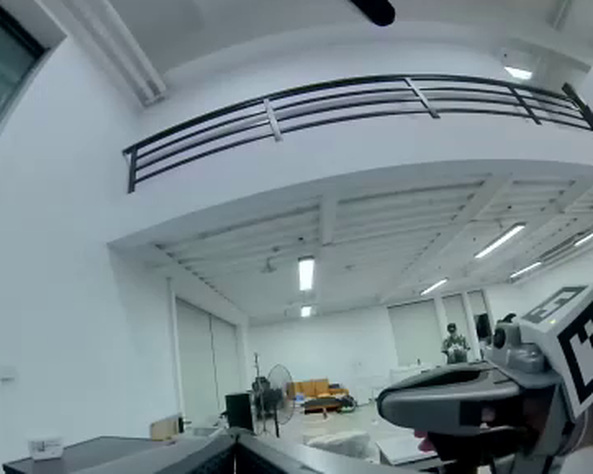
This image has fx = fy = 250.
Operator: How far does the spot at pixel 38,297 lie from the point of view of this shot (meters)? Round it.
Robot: 0.96 m
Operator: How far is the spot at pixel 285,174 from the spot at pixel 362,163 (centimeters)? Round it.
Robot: 58 cm
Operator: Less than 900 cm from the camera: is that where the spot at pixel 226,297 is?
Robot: Yes
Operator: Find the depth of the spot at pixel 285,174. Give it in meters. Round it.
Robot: 1.94 m
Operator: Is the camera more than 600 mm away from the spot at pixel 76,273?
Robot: Yes
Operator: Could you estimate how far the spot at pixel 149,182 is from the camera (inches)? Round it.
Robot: 89 in
